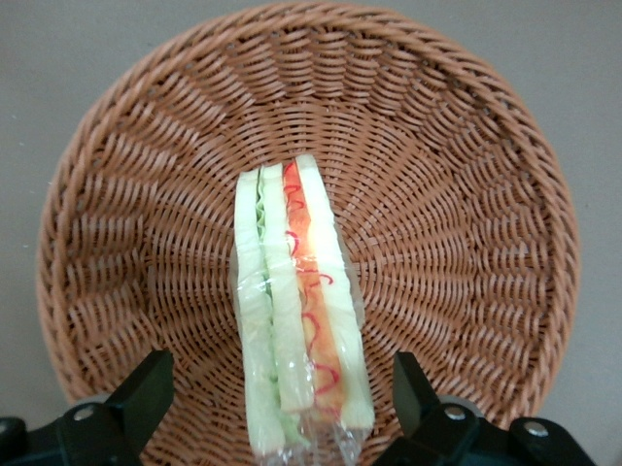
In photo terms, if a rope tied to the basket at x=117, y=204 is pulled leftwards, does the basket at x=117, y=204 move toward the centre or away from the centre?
away from the centre

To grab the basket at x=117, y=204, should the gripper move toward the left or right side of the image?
left

